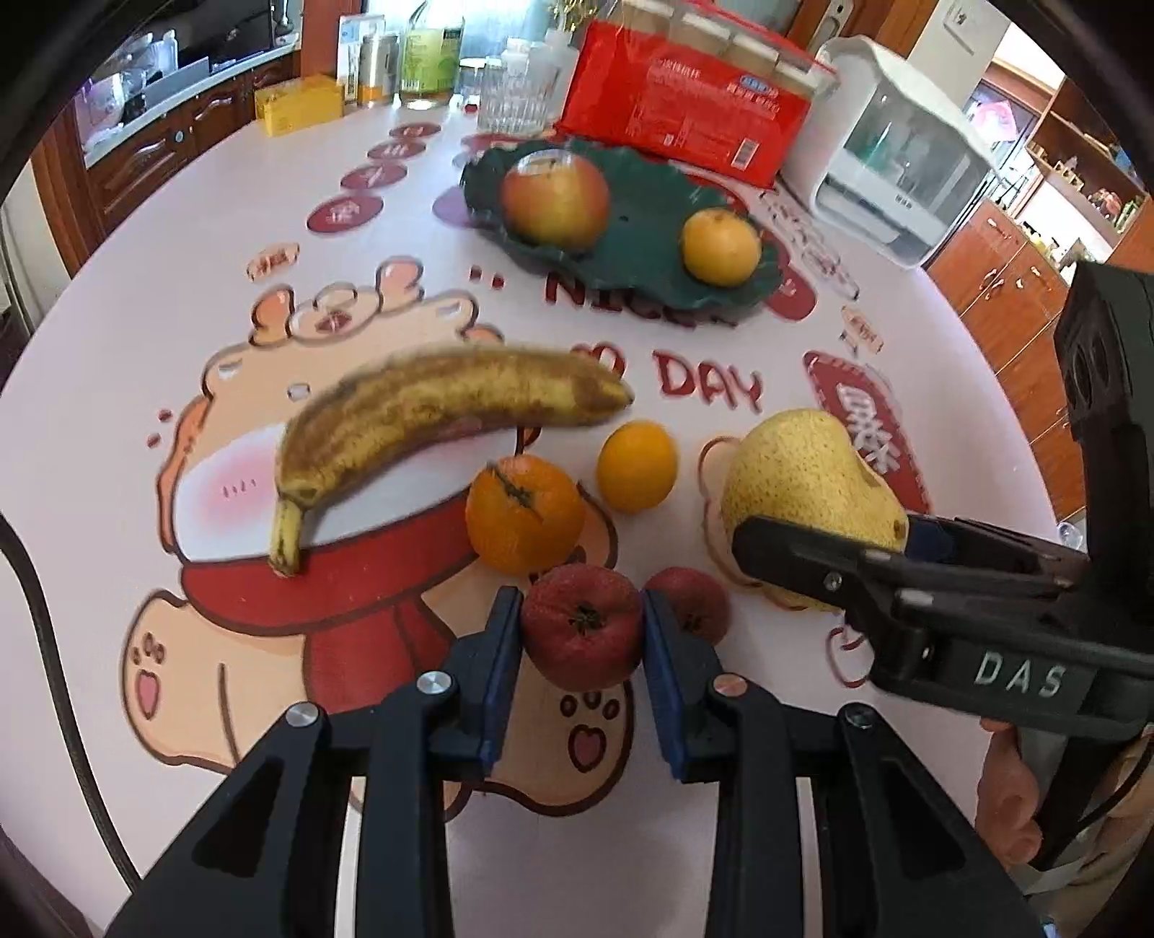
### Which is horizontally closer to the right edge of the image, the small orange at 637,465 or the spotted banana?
the small orange

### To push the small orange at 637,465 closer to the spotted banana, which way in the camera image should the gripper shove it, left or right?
left

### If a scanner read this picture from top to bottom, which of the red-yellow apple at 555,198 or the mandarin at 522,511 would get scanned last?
the mandarin

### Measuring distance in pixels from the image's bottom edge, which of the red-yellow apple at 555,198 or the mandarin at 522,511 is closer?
the mandarin

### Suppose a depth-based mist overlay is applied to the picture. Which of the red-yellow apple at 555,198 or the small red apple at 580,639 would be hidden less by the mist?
the small red apple

